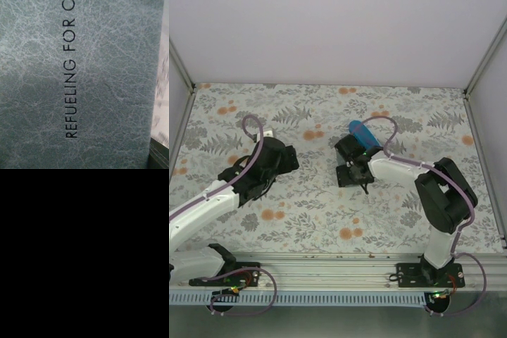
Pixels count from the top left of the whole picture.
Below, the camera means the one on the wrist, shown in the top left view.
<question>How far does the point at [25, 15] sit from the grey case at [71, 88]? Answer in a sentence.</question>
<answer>It comes to 3.1 centimeters.</answer>
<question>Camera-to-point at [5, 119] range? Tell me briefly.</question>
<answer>About 5.8 centimeters from the camera.</answer>
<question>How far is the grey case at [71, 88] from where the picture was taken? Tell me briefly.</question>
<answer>Around 5.7 centimeters.</answer>
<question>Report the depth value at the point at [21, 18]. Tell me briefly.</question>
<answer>5.1 centimeters or so.</answer>
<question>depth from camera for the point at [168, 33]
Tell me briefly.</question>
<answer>Around 10.7 centimeters.</answer>
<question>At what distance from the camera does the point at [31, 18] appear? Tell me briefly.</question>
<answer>Maybe 5.2 centimeters.</answer>
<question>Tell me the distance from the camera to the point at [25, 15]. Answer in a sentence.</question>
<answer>I'd estimate 5.1 centimeters.</answer>
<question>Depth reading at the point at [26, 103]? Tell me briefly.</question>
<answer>Depth: 5.7 centimeters.</answer>
